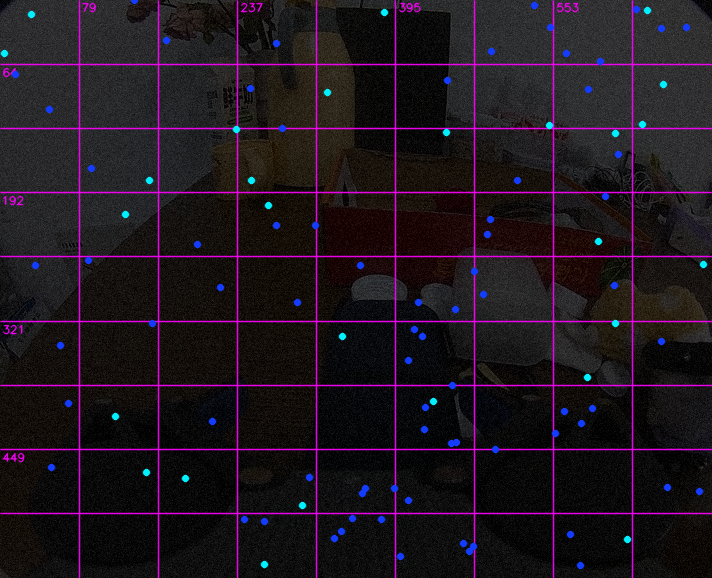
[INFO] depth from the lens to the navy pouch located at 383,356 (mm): 173
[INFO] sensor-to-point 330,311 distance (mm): 250
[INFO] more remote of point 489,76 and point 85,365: point 489,76
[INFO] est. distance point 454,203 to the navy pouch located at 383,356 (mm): 267
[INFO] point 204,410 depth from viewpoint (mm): 98
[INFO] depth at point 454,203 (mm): 373
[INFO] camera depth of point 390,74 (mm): 500
